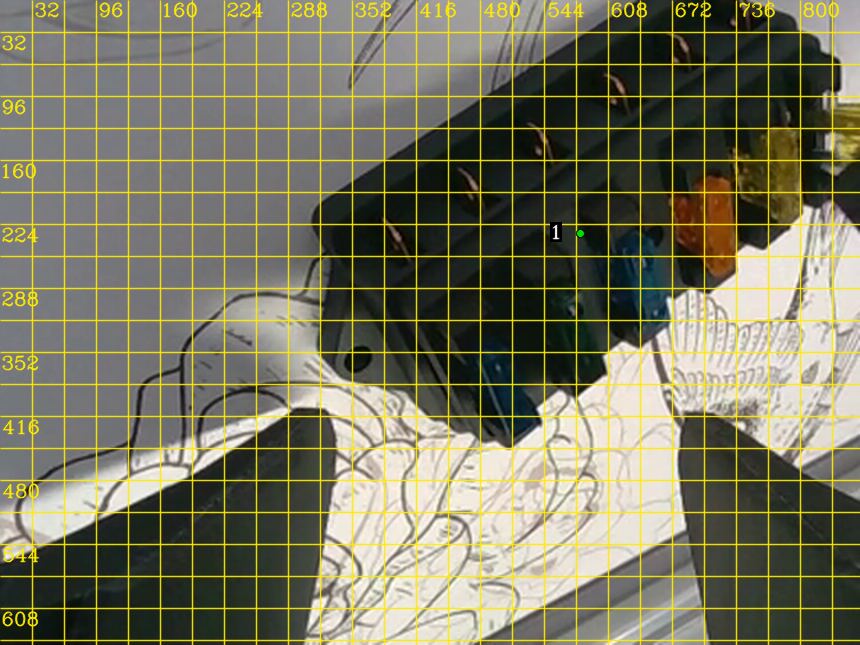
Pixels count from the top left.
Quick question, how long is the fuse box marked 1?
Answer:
10.3 centimetres
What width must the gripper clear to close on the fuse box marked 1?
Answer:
5.0 centimetres
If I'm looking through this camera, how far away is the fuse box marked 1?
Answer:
14.1 centimetres
